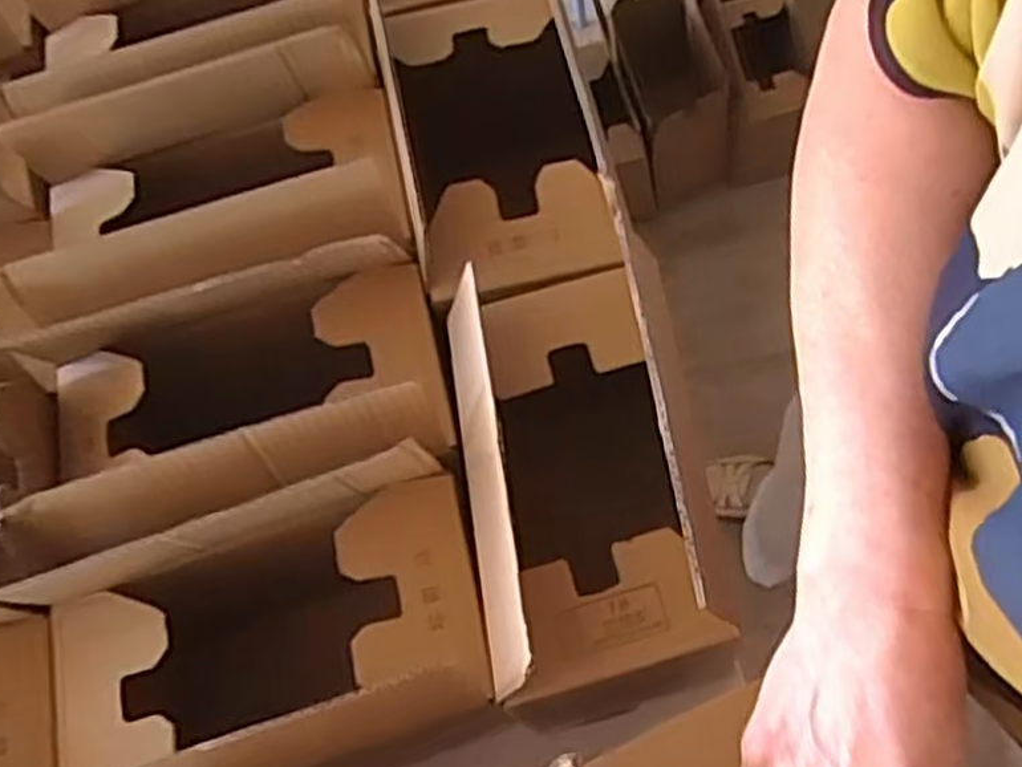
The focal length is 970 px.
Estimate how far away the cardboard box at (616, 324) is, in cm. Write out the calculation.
Edge pixels: (542, 169), (643, 672)
True span: about 31.8 cm
Apparent span = sqrt((643 - 542)^2 + (672 - 169)^2) = 513 px
Distance = focal length * true span / apparent span = 970 * 31.8 / 513 = 60.1 cm
